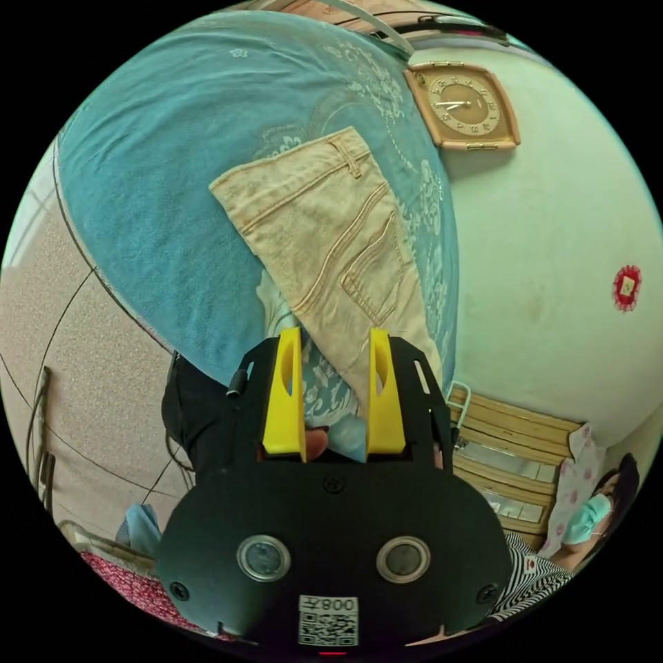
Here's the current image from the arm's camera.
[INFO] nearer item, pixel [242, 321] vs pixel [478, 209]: Pixel [242, 321].
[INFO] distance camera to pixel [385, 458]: 0.061 m.
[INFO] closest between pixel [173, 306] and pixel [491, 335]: Pixel [173, 306].
